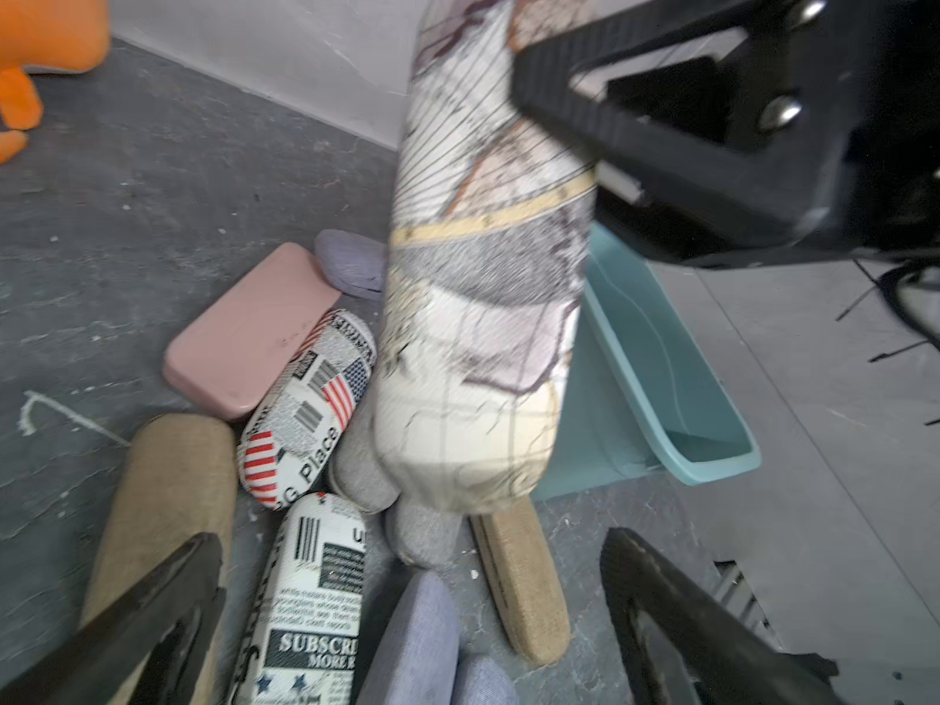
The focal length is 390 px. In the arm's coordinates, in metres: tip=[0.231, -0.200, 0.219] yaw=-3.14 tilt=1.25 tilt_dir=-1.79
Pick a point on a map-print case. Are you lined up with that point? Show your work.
Map-print case: at (487, 306)
Going straight down, the gripper lands at: (210, 642)
Error right in the image ≈ 0.003 m
Error up in the image ≈ 0.055 m
Image right, in the arm's axes = (cos(yaw), sin(yaw)) = (cos(-3.14), sin(-3.14)) = (-1.000, -0.002)
Image up, in the arm's axes = (-sin(yaw), cos(yaw)) = (0.002, -1.000)
Move = error right × image right + error up × image up = 0.003 × (-1.000, -0.002) + 0.055 × (0.002, -1.000) = (-0.003, -0.055) m
New position = tip + move = (0.231, -0.200) + (-0.003, -0.055) = (0.228, -0.255) m
Distance to move = √((-0.003)² + (-0.055)²) = 0.055 m
Lined up (within 0.02 m)? 0.055 ≥ 0.02, so no
